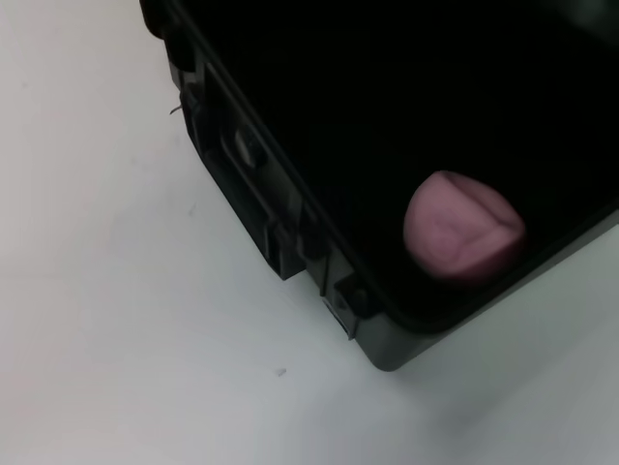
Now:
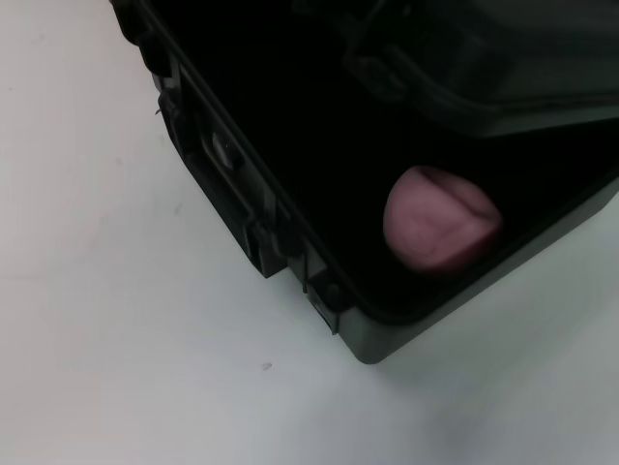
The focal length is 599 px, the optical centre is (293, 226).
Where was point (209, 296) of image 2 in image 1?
[222, 296]
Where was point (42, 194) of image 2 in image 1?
[57, 186]
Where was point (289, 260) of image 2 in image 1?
[308, 262]
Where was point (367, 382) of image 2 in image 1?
[379, 388]
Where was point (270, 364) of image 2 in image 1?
[282, 367]
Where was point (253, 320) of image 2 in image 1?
[266, 321]
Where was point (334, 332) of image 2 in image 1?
[350, 337]
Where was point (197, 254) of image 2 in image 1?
[211, 252]
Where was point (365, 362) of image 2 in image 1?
[381, 369]
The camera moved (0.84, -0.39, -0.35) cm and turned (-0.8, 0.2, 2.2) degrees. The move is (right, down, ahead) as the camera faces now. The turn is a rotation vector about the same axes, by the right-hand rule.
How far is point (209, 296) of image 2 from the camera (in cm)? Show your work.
Match in image 1: (222, 296)
Lens distortion: small
Without the rotation = (222, 296) rotated by (0.8, -0.2, -2.2) degrees = (223, 290)
Disparity in x = 223 - 209 = 14 px
Pixels from centre = 223 - 293 = -70 px
Depth = (focal length × move right - pixels from centre × move ahead) / disparity = (599 × 0.84 - (-70) × (-0.35)) / 14 = (503.16 - 24.5) / 14 = 478.66 / 14 = 34.2 cm
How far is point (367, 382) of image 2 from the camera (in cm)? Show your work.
Match in image 1: (379, 388)
Lens distortion: small
Without the rotation = (379, 388) rotated by (0.8, -0.2, -2.2) degrees = (383, 376)
Disparity in x = 383 - 367 = 16 px
Pixels from centre = 383 - 293 = 90 px
Depth = (focal length × move right - pixels from centre × move ahead) / disparity = (599 × 0.84 - 90 × (-0.35)) / 16 = (503.16 - (-31.5)) / 16 = 534.66 / 16 = 33.4 cm
